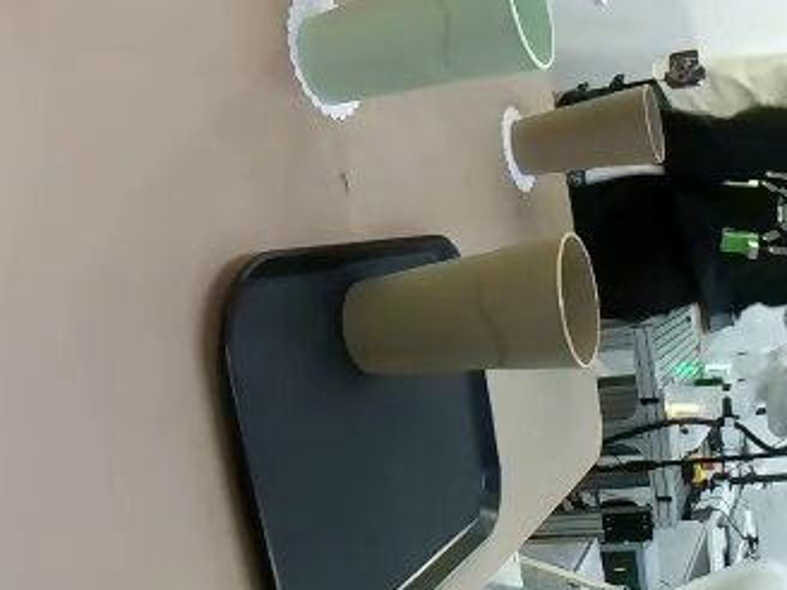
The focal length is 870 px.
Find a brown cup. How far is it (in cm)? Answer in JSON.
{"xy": [517, 308], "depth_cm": 51.8}
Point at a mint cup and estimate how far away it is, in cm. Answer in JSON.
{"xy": [476, 17], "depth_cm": 49.7}
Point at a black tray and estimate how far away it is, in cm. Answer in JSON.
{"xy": [368, 468], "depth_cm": 59.4}
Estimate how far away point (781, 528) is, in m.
2.61
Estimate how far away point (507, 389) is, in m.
0.86
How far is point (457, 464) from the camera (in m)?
0.73
